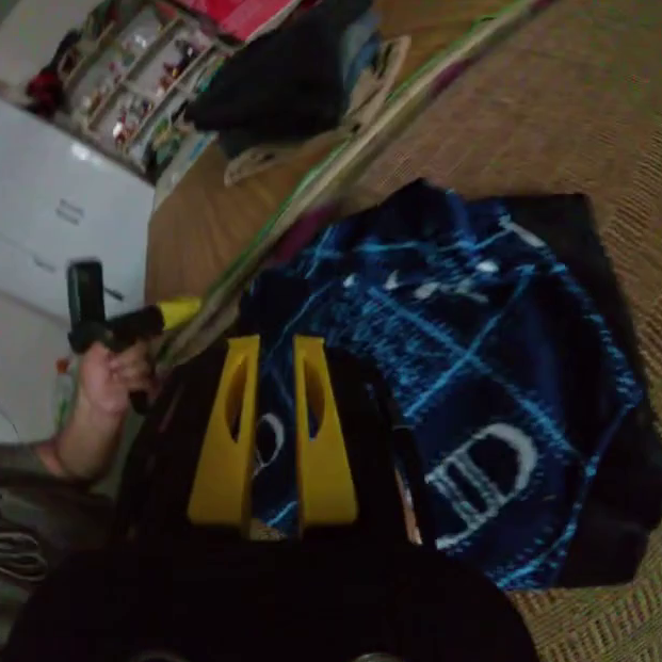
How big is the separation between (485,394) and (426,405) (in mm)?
50

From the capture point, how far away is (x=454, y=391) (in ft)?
0.793

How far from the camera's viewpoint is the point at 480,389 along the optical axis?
0.755 ft

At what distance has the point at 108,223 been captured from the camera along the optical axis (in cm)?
208.3

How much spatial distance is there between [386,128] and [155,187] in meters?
2.516

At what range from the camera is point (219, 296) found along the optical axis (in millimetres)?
534

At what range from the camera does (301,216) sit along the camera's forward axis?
503mm

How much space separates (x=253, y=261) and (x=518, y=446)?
0.468 m

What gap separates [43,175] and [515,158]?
298.7 cm

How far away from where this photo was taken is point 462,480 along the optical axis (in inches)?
8.27

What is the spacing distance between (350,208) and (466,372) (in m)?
0.317

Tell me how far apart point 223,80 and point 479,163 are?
50.3cm

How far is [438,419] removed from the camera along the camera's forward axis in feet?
0.784

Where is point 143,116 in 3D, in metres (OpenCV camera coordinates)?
(-1.726, -2.144, 2.123)

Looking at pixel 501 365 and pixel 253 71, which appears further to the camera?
pixel 253 71

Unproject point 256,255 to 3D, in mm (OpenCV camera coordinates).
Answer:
(-129, -134, 509)

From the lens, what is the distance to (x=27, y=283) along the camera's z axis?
6.165ft

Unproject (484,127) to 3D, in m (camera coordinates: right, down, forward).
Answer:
(0.229, -0.283, 0.349)

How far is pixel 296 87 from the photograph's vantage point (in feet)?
1.310
